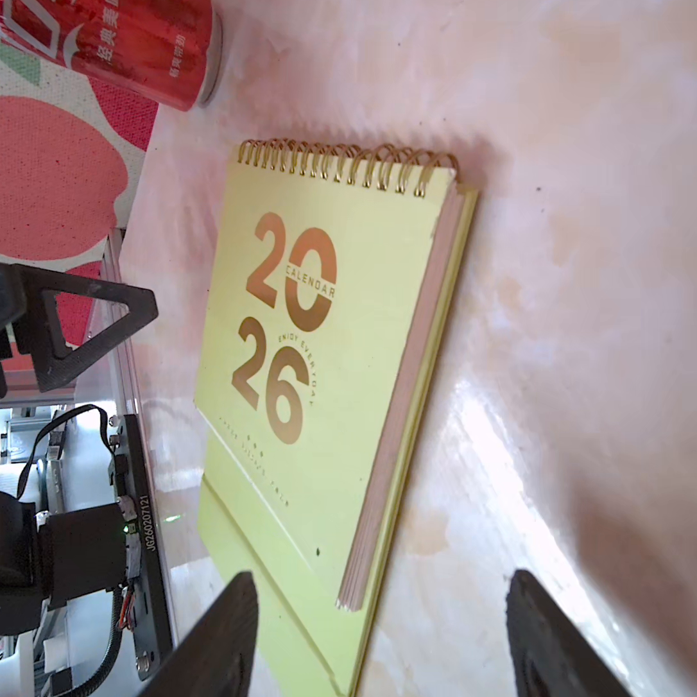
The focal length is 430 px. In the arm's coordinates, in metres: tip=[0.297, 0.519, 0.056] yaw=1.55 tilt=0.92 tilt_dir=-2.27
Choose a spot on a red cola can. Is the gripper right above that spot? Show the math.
Red cola can: at (128, 32)
Going straight down, the gripper lands at: (484, 548)
Error right in the picture ≈ -0.179 m
Error up in the picture ≈ 0.215 m
Picture right, in the arm's axes = (cos(yaw), sin(yaw)) = (cos(1.55), sin(1.55)) = (0.021, 1.000)
Picture up, in the arm's axes = (-sin(yaw), cos(yaw)) = (-1.000, 0.021)
Move = error right × picture right + error up × picture up = -0.179 × (0.021, 1.000) + 0.215 × (-1.000, 0.021) = (-0.219, -0.174) m
Target = tip + move = (0.297, 0.519) + (-0.219, -0.174) = (0.078, 0.345) m
Distance to move = √((-0.219)² + (-0.174)²) = 0.280 m
Lined up (within 0.02 m)? 0.280 ≥ 0.02, so no
